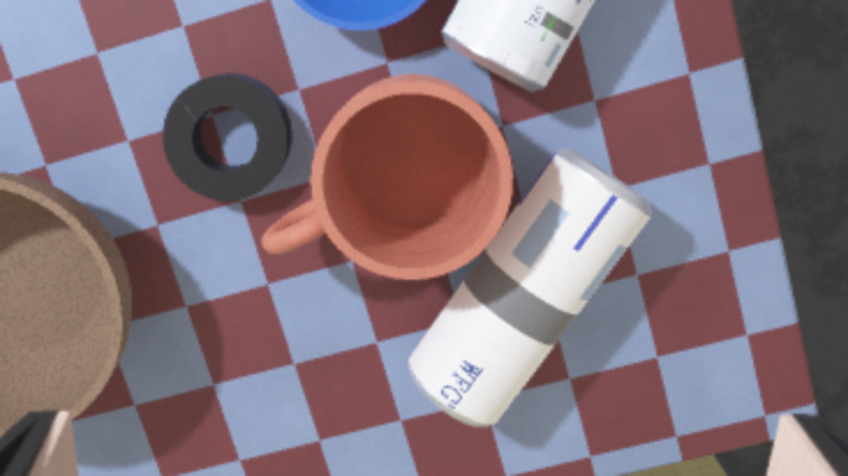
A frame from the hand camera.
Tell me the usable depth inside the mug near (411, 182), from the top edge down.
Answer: 7.4 cm
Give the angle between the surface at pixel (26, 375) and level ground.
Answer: 51°
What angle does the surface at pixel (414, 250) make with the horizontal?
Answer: 89°
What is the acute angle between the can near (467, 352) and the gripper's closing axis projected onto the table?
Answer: 58°
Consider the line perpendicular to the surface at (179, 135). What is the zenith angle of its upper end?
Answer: 1°
